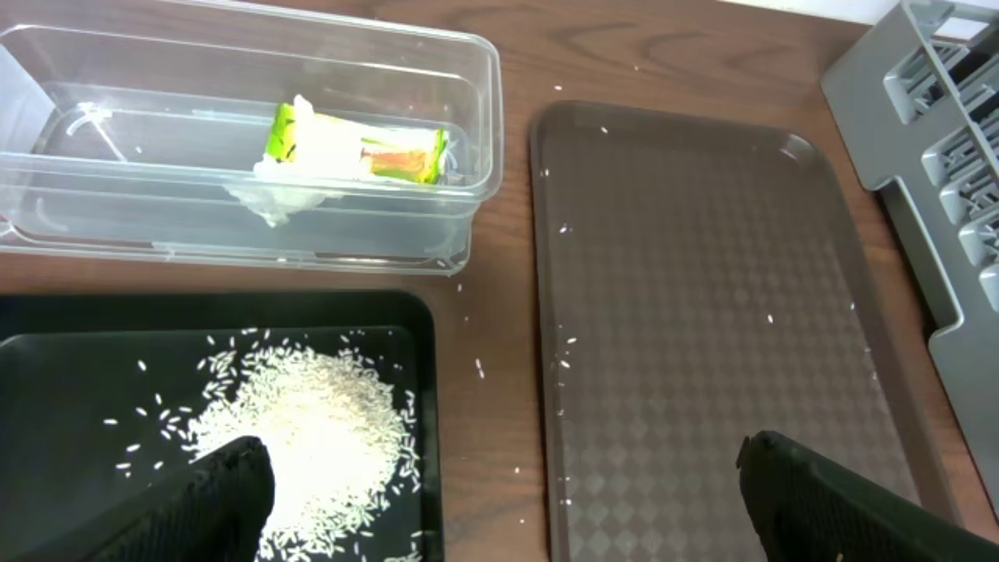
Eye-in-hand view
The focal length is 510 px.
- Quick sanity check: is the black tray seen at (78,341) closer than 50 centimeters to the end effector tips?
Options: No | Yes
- Yes
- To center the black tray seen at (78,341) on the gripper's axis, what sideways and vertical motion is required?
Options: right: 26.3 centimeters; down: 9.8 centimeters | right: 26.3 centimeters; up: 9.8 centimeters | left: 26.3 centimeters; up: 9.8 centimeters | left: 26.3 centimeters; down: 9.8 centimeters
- left: 26.3 centimeters; down: 9.8 centimeters
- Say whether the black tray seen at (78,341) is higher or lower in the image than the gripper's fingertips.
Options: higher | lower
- higher
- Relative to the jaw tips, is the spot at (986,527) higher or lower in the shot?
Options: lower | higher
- lower
